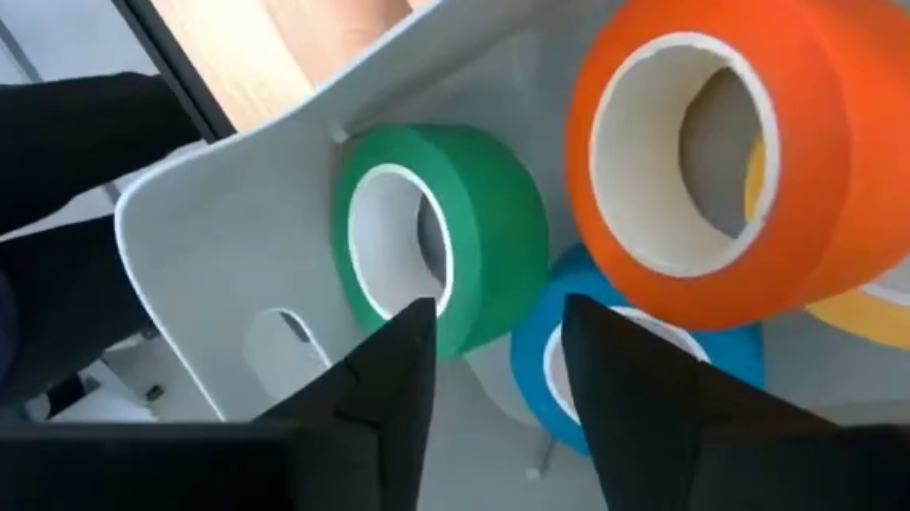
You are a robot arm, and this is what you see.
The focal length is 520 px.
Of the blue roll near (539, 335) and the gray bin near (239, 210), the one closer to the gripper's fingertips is the blue roll.
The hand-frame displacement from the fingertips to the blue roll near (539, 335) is 1.4 cm right, 2.2 cm down and 2.7 cm forward.
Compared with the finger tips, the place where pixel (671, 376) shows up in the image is lower.
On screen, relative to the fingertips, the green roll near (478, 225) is higher.
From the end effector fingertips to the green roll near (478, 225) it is 2.5 cm.
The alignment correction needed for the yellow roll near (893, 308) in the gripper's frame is 8.0 cm right and 0.4 cm up.
